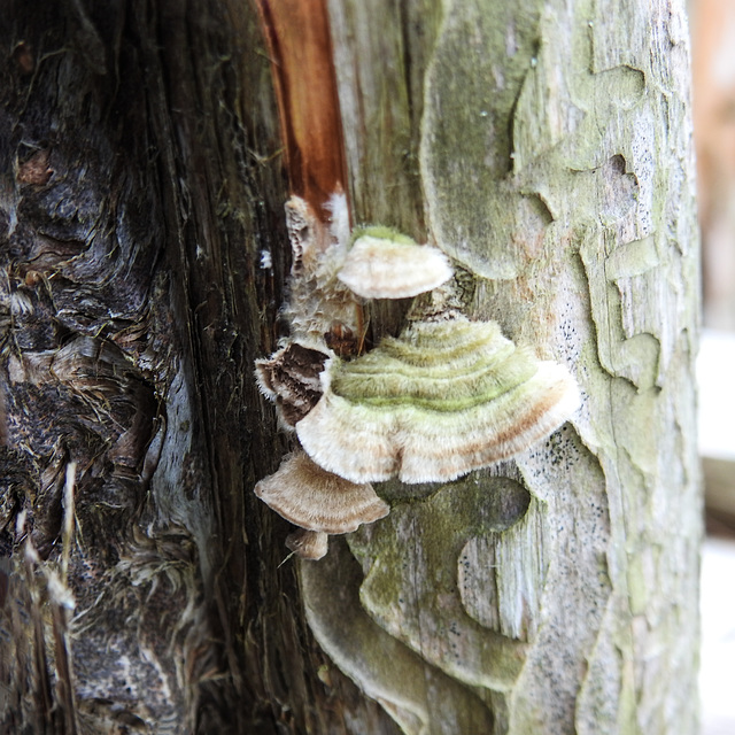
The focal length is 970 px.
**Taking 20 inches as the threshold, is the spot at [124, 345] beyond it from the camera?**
nope

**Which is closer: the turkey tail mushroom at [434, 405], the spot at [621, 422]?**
the turkey tail mushroom at [434, 405]

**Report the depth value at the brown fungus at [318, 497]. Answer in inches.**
6.7 inches

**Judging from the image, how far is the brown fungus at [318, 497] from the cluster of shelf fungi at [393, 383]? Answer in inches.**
1.0 inches

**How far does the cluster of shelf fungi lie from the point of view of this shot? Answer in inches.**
6.4 inches

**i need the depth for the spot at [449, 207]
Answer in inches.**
6.4 inches

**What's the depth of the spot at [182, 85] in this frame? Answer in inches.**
6.7 inches

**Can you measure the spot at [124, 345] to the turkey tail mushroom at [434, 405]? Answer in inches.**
2.5 inches

